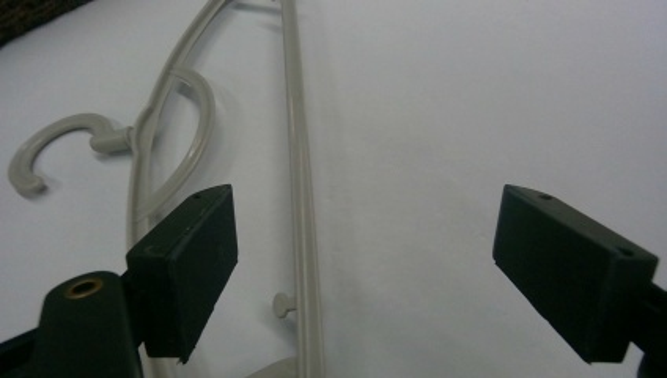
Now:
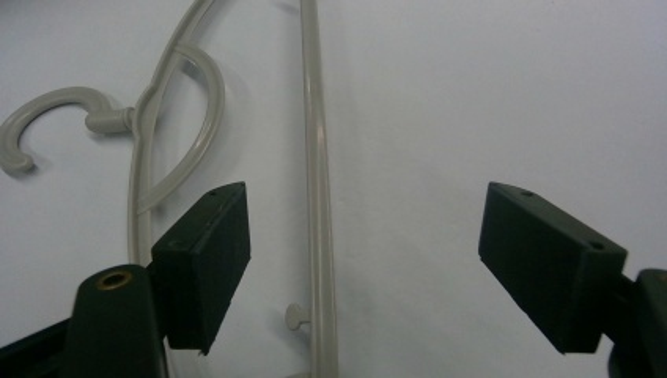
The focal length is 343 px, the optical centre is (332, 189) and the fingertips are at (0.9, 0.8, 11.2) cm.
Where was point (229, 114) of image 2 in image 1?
[221, 126]
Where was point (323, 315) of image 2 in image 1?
[308, 305]
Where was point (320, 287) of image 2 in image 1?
[306, 277]
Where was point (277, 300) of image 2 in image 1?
[266, 293]
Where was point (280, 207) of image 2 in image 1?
[270, 207]
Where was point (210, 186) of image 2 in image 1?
[195, 190]
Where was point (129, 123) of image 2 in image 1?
[129, 141]
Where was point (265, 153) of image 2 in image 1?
[254, 159]
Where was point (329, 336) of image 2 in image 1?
[314, 325]
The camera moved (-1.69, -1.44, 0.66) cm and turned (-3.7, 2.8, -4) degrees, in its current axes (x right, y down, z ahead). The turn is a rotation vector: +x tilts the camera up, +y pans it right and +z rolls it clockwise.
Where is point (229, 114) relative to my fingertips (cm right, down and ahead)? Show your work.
Same point in image 1: (221, 126)
Lens distortion: small
Without the rotation = (221, 126) rotated by (3.7, -2.8, 4) degrees = (206, 93)
Disparity in x = 206 − 229 = -23 px
Pixels from centre = 206 − 332 = -126 px
Depth = (focal length × move right − pixels from centre × move ahead) / disparity = (343 × (-1.69) − (-126) × 0.66) / (-23) = (-579.67 − (-83.16)) / (-23) = -496.51 / (-23) = 21.6 cm
Right of the camera = (x − centre x) × depth / focal length = (229 − 332) × 21.6 / 343 = -6.5 cm
Down from the camera = (y − centre y) × depth / focal length = (114 − 189) × 21.6 / 343 = -4.7 cm
Offset = (right, down, depth) − fingertips = (-6.5, -4.7, 21.6) − (0.9, 0.8, 11.2) = (-7.4, -5.5, 10.4) cm
If I closed now, would that point be between the fingertips? no
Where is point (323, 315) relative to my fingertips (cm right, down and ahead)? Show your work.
Same point in image 1: (308, 305)
Lens distortion: small
Without the rotation = (308, 305) rotated by (3.7, -2.8, 4) degrees = (285, 279)
Disparity in x = 285 − 323 = -38 px
Pixels from centre = 285 − 332 = -47 px
Depth = (focal length × move right − pixels from centre × move ahead) / disparity = (343 × (-1.69) − (-47) × 0.66) / (-38) = (-579.67 − (-31.02)) / (-38) = -548.65 / (-38) = 14.4 cm
Right of the camera = (x − centre x) × depth / focal length = (323 − 332) × 14.4 / 343 = -0.4 cm
Down from the camera = (y − centre y) × depth / focal length = (315 − 189) × 14.4 / 343 = 5.3 cm
Offset = (right, down, depth) − fingertips = (-0.4, 5.3, 14.4) − (0.9, 0.8, 11.2) = (-1.3, 4.5, 3.2) cm
If I closed now, would that point be between the fingertips? no
